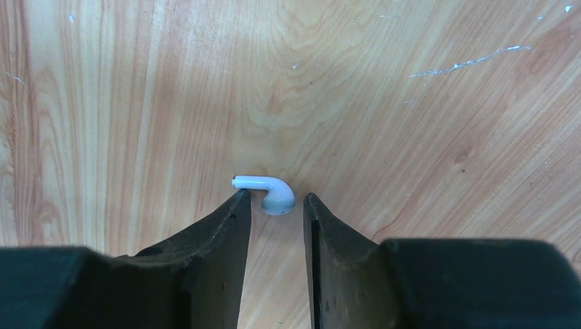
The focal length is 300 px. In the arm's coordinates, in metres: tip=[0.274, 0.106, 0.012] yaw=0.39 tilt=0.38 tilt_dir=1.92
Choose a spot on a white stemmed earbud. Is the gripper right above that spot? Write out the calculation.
White stemmed earbud: pixel (277, 201)
Going straight down, the gripper lands at: (275, 198)
Gap right in the image ≈ 0.000 m
Gap up in the image ≈ 0.000 m
Image right, in the arm's axes = (cos(yaw), sin(yaw)) = (cos(0.39), sin(0.39)) = (0.925, 0.380)
Image up, in the arm's axes = (-sin(yaw), cos(yaw)) = (-0.380, 0.925)
Move = gap right × image right + gap up × image up = 0.000 × (0.925, 0.380) + 0.000 × (-0.380, 0.925) = (0.000, 0.000) m
Target = tip + move = (0.274, 0.106) + (0.000, 0.000) = (0.274, 0.106) m
Length of the move = √(0.000² + 0.000²) = 0.000 m
Lined up (within 0.02 m)? 0.000 < 0.02, so yes
